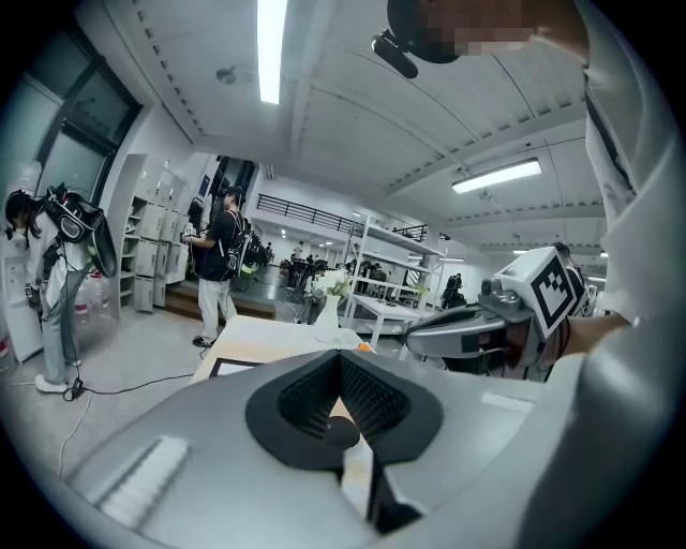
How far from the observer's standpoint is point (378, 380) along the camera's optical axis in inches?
2.68

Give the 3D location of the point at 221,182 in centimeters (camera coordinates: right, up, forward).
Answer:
(-322.8, 245.0, 356.0)

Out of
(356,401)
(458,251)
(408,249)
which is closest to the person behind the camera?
(356,401)

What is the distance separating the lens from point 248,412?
0.042 meters

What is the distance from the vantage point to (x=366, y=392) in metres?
0.075

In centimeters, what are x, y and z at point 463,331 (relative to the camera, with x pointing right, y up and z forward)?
(11.5, -5.6, 12.2)

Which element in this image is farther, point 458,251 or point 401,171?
point 458,251

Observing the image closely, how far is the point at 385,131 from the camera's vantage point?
1.638m

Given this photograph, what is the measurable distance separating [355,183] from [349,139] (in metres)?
0.969

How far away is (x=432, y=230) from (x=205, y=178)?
5.320m

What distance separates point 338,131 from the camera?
1.813 meters

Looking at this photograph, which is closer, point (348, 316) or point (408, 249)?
point (348, 316)

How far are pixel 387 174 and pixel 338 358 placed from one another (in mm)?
3200

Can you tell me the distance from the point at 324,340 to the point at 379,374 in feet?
2.053

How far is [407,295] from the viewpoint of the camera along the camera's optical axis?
3281 millimetres

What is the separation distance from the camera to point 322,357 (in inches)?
3.68

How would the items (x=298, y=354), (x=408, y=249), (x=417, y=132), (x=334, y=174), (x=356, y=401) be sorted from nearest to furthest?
1. (x=356, y=401)
2. (x=298, y=354)
3. (x=417, y=132)
4. (x=334, y=174)
5. (x=408, y=249)

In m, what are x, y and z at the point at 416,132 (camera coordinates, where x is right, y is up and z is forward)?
(0.932, 1.668, 1.471)

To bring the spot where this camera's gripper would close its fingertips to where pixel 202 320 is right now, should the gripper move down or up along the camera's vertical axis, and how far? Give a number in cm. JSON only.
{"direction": "down", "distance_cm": 59.3}

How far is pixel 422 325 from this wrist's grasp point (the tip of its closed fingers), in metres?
0.111

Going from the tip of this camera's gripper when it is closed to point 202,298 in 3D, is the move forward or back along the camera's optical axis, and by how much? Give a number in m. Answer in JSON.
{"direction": "forward", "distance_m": 1.153}

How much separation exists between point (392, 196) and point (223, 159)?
4477 mm

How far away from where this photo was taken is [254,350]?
0.457 metres

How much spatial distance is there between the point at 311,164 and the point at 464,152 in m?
2.376

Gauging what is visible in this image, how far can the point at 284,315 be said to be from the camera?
2501 mm

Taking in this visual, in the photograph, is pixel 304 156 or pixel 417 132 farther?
pixel 304 156

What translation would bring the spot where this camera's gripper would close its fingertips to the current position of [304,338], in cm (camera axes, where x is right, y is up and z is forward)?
(-14.8, -22.6, 53.0)
